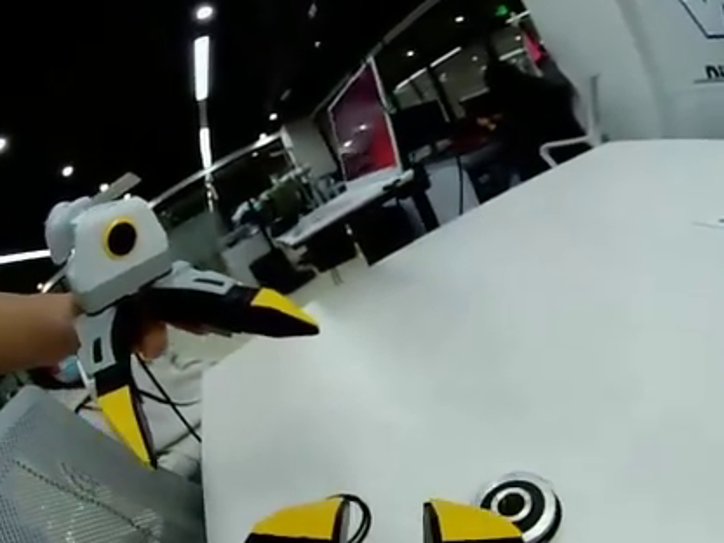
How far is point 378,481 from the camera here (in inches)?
7.98

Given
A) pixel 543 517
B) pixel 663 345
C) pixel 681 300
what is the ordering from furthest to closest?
pixel 681 300, pixel 663 345, pixel 543 517

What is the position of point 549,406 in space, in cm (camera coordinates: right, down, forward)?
(11.6, 8.1, 19.5)

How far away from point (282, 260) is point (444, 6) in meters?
3.24

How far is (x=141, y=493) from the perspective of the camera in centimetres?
21.6

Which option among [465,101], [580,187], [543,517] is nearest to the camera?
[543,517]

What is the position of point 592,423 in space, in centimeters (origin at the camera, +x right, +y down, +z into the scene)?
(13.1, 8.3, 16.6)

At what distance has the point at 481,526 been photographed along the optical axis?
0.07 meters

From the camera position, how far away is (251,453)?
28.6cm

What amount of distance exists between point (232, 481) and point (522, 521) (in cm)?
23.8

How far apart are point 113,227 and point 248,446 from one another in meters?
0.22

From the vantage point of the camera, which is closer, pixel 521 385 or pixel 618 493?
pixel 618 493

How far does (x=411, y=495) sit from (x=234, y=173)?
4.69 metres

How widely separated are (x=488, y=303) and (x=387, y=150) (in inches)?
16.47

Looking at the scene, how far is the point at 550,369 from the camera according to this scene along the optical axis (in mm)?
224

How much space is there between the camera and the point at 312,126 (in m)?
4.80

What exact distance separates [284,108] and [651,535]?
5298mm

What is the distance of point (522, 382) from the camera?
228 millimetres

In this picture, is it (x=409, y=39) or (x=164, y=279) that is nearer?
(x=164, y=279)

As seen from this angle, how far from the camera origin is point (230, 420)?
0.36m

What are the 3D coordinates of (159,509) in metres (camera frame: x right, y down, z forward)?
(-0.168, 0.181, 0.216)

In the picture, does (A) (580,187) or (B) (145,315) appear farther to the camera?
(A) (580,187)

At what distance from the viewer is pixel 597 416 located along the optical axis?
0.17 metres
